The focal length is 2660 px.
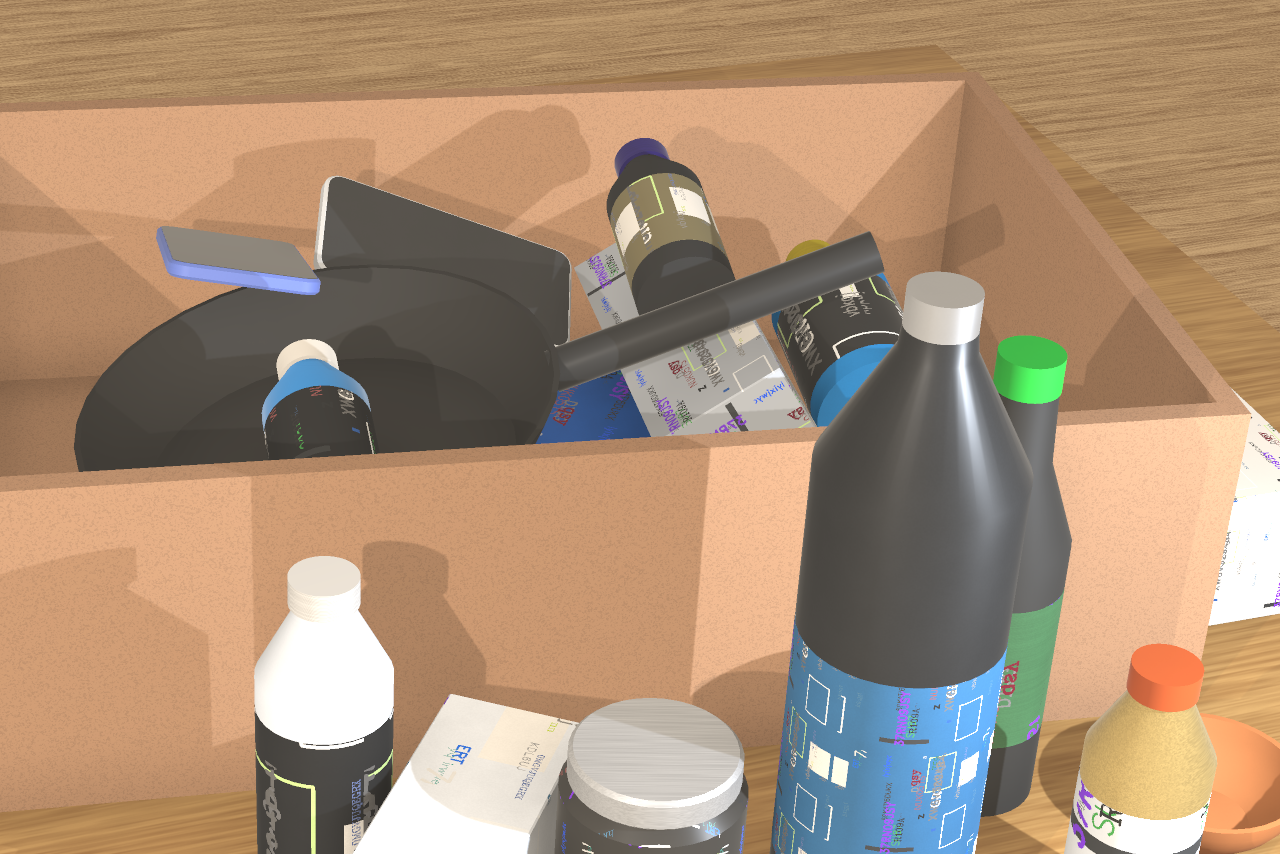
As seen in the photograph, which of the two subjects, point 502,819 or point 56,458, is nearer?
point 502,819

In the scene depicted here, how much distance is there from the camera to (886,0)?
13.756 ft

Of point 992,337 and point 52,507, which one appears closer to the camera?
point 52,507

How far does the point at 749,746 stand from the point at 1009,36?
2.97 metres

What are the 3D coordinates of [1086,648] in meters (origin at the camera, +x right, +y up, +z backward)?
(0.216, -0.107, -1.285)

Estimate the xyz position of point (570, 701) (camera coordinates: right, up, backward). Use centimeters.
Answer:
(-3.2, -12.8, -123.4)

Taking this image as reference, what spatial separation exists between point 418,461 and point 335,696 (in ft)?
0.39

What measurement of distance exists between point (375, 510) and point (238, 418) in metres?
0.23

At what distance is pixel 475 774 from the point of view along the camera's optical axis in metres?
1.13

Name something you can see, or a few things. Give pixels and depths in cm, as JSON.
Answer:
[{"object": "bottle", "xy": [1146, 763], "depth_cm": 109.4}, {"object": "phone", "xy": [235, 260], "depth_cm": 133.9}]

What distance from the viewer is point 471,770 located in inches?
44.58

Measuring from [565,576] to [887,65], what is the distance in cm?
90.5

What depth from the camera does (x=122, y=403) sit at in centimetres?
134.0

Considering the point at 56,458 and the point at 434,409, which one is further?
the point at 56,458

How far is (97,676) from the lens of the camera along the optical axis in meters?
1.17

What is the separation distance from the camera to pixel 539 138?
1.51m

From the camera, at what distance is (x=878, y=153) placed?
1.57 metres

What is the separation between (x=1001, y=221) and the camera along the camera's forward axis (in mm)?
1508
